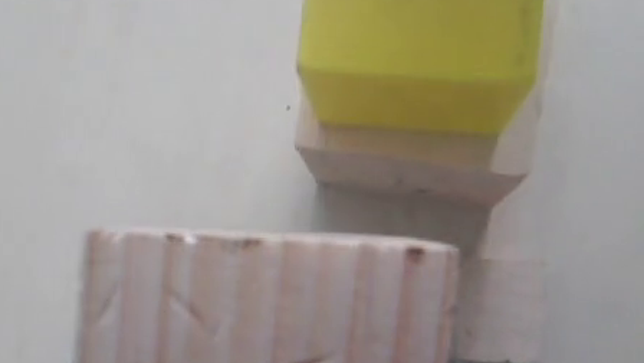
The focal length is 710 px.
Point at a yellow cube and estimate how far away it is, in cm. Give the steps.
Pixel: (421, 10)
Opposite edges: (304, 8), (539, 23)
Span in the image = √((539 − 304)² + (23 − 8)²) = 235 px
Actual span ≈ 5.7 cm
Distance = focal length × actual span / span in the image = 710 × 5.7 / 235 = 17.2 cm
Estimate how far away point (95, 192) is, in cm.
33.6
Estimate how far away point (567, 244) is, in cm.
29.7
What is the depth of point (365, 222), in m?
0.31
